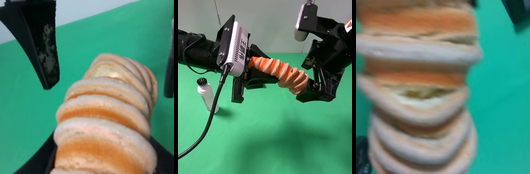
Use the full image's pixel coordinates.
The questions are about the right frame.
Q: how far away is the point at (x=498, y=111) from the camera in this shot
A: Around 0.325 m
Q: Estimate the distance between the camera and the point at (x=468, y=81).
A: Around 0.317 m
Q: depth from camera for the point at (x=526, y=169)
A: Around 0.327 m
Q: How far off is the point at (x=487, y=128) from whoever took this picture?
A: Around 0.323 m
